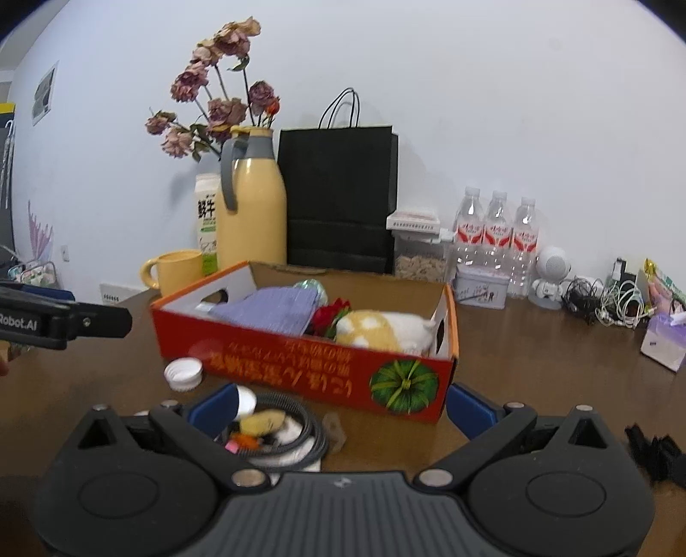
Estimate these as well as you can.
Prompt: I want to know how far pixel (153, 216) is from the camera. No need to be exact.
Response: About 36 in.

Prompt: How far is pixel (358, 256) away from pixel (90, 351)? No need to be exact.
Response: About 20 in.

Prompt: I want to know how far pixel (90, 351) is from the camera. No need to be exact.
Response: About 13 in.

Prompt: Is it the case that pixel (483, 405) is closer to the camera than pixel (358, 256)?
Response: Yes.

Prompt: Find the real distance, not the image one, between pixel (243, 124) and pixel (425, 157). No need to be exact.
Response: About 16 in.

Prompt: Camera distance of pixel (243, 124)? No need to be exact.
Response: About 24 in.

